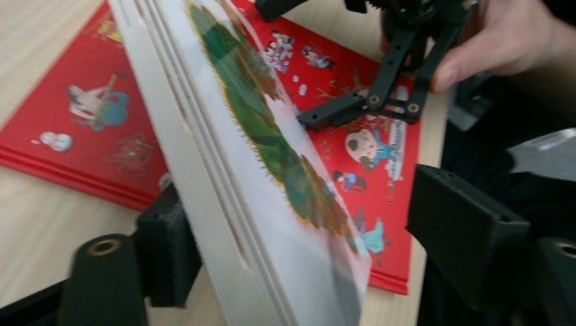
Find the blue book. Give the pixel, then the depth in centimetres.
I can't spot any blue book.
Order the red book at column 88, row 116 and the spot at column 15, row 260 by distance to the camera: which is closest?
The spot at column 15, row 260
